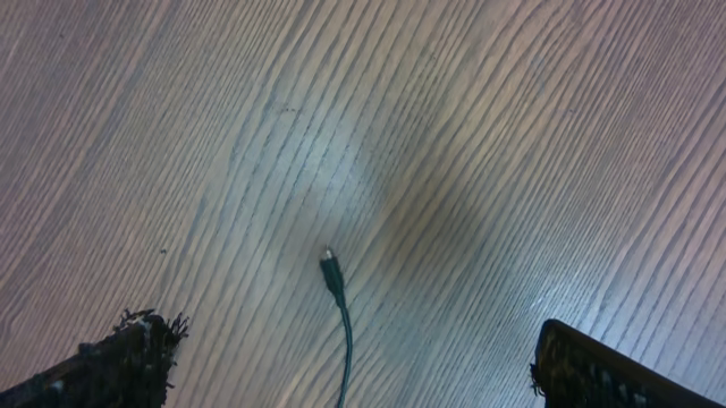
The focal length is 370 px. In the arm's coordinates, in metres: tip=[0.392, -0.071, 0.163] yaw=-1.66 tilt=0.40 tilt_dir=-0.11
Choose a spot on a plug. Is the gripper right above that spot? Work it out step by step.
Plug: pixel (330, 269)
Spot straight below the gripper: (358, 243)
Gap right in the picture ≈ -0.020 m
Gap up in the picture ≈ -0.019 m
Picture right, in the arm's axes = (cos(yaw), sin(yaw)) = (cos(-1.66), sin(-1.66)) = (-0.089, -0.996)
Picture up, in the arm's axes = (-sin(yaw), cos(yaw)) = (0.996, -0.089)
Move = gap right × picture right + gap up × picture up = -0.020 × (-0.089, -0.996) + (-0.019) × (0.996, -0.089) = (-0.017, 0.022) m
Target = tip + move = (0.392, -0.071) + (-0.017, 0.022) = (0.375, -0.049) m
Distance to move = √((-0.017)² + 0.022²) = 0.028 m
Lined up (within 0.02 m)? 0.028 ≥ 0.02, so no
